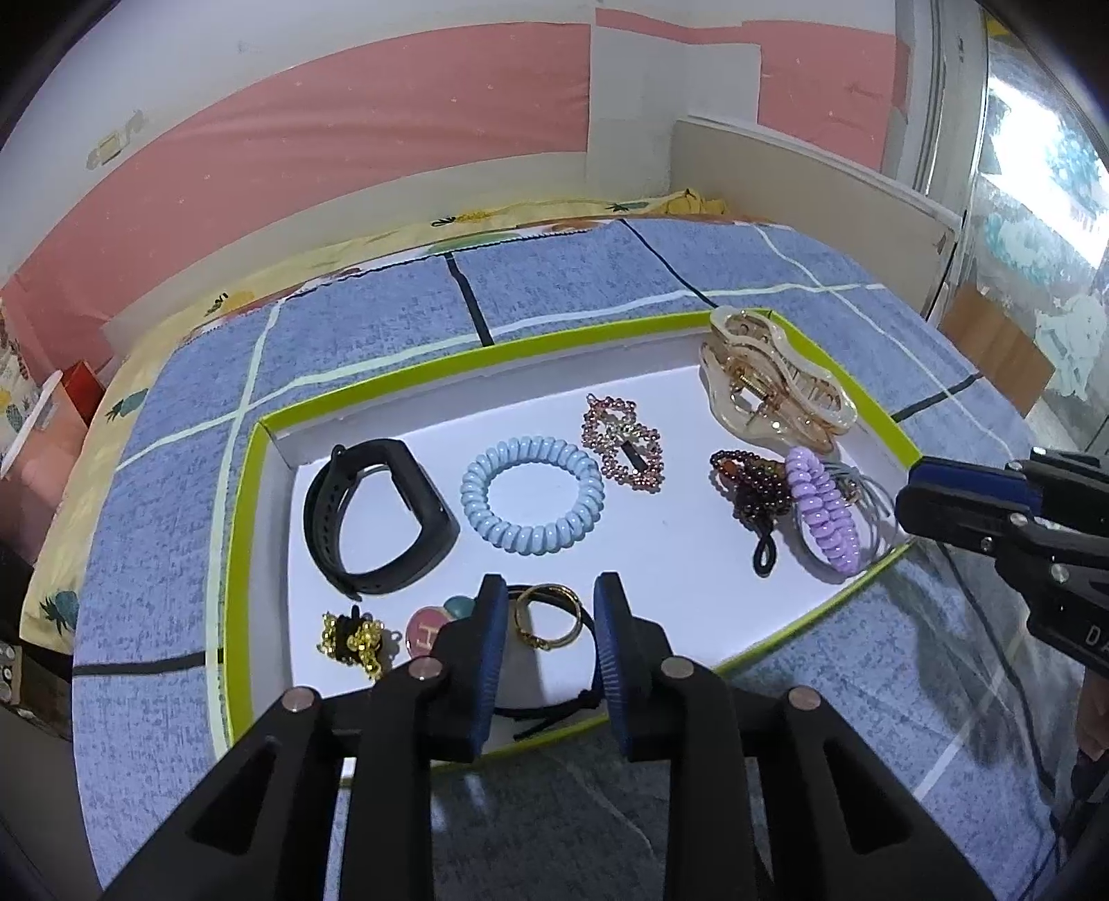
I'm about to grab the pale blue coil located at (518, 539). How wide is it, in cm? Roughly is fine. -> About 6 cm.
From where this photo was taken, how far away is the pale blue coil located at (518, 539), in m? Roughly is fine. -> About 0.15 m.
